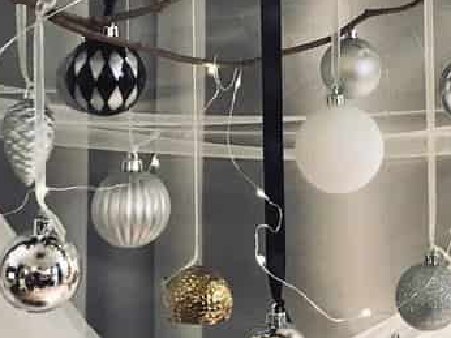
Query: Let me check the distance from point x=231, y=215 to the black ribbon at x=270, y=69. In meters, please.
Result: My estimate is 0.52 m.
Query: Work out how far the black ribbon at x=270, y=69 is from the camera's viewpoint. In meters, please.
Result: It's about 1.63 m away.
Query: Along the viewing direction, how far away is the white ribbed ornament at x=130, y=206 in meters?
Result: The camera is 1.67 m from the white ribbed ornament at x=130, y=206.
